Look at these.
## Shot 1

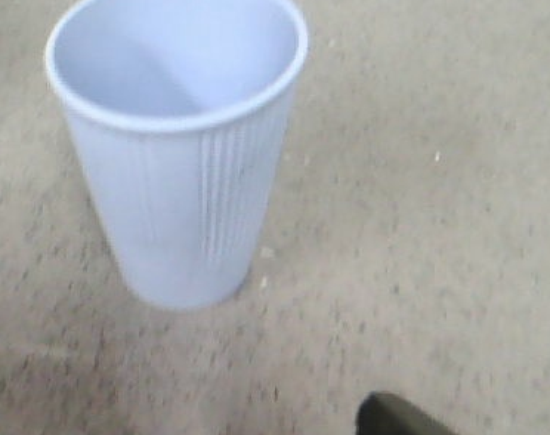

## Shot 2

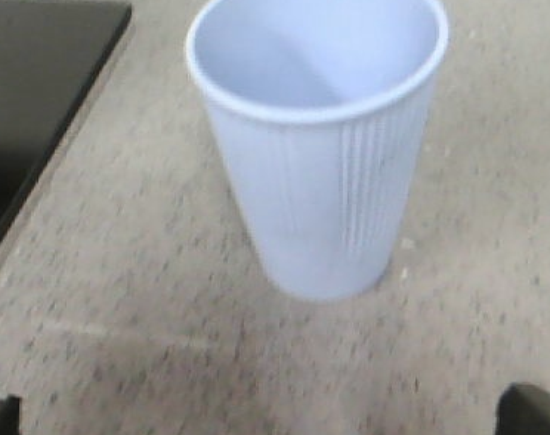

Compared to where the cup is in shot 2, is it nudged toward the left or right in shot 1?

Left

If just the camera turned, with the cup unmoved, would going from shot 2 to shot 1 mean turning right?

Yes

